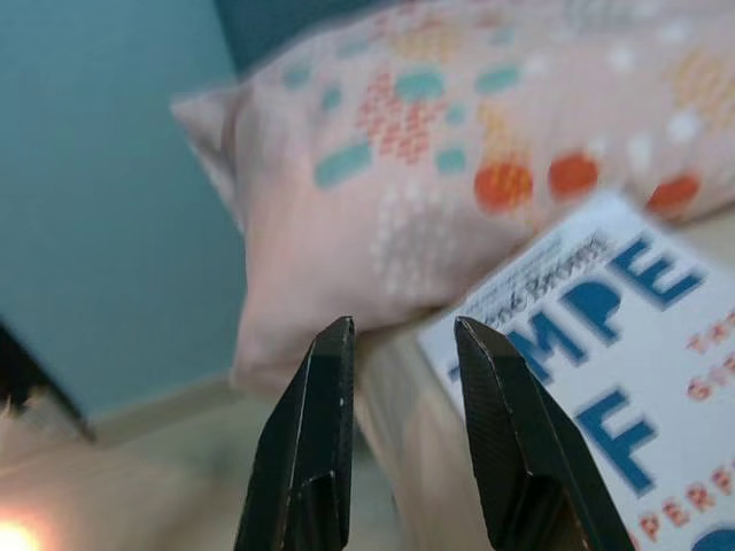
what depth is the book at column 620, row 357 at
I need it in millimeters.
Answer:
215
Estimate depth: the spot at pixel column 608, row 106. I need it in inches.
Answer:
11.0
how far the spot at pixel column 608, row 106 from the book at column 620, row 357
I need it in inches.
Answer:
6.1
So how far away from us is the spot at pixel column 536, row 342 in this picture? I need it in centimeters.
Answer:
24.3
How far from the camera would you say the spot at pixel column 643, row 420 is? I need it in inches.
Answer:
7.7
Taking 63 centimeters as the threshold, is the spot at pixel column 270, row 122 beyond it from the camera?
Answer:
no
